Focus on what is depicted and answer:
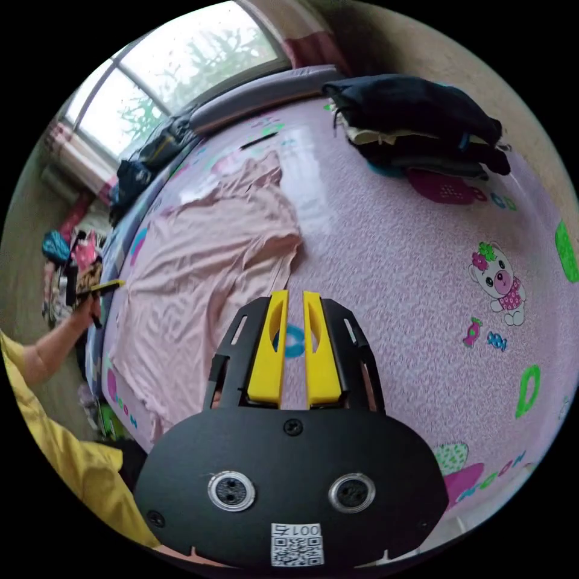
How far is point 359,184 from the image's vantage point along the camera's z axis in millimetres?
329

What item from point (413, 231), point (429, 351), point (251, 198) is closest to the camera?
point (429, 351)

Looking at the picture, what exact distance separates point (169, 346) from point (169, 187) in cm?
102.2

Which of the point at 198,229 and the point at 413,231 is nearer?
the point at 413,231

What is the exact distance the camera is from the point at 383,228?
0.278 meters

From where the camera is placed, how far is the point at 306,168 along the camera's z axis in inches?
15.90

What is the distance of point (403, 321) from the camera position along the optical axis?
0.730ft

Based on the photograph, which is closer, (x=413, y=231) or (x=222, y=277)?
(x=413, y=231)

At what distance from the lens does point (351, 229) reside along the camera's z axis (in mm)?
299

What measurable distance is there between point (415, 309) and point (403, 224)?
167mm

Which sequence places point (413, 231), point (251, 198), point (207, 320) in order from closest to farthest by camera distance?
point (413, 231)
point (207, 320)
point (251, 198)

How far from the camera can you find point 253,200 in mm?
428

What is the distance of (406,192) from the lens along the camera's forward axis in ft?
0.928

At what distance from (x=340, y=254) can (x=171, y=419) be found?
22.70 inches

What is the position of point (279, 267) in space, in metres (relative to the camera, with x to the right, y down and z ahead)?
(-0.021, -0.052, 0.322)

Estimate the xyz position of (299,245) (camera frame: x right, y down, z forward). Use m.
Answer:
(0.018, -0.095, 0.324)

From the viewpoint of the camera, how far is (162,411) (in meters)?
0.320

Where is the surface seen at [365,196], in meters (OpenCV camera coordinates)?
(0.164, -0.215, 0.314)

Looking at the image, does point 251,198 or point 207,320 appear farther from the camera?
point 251,198

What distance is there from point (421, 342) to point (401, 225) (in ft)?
0.697

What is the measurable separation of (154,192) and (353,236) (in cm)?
134.1

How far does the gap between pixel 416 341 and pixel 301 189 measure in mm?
409

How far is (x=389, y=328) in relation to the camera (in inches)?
8.92
